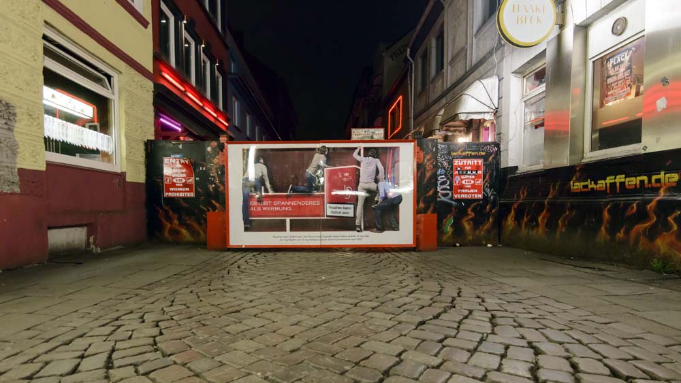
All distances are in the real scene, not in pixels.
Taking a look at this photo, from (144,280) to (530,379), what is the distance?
14.5ft

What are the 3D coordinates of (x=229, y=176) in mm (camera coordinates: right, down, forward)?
(-2276, -306, 6523)

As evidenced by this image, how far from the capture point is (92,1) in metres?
6.29

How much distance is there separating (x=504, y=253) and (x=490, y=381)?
5.03 metres

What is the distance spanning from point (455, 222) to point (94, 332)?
6560mm

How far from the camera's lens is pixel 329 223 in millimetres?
6523

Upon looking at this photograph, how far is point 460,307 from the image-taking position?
3.21 m

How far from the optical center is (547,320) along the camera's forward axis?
2828mm

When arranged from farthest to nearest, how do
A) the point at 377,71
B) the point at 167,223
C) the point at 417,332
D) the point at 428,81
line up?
the point at 377,71, the point at 428,81, the point at 167,223, the point at 417,332

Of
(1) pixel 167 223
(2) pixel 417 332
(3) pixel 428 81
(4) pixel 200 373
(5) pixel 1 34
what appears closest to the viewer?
(4) pixel 200 373

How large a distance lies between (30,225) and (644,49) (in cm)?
964

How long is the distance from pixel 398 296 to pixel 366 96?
31098 mm

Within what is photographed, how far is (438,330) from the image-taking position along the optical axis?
263 centimetres

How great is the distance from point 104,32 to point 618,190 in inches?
389

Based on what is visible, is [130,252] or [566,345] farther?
[130,252]

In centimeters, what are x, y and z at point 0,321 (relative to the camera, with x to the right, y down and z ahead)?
(-302, 116, 283)

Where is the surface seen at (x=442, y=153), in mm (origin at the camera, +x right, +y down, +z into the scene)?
(2320, -863, 7223)

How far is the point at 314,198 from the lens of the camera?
256 inches

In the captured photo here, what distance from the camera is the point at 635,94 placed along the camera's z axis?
5.02 m

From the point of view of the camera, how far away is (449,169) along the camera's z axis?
722 cm

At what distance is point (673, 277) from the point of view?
4.06 m

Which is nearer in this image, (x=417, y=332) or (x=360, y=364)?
(x=360, y=364)
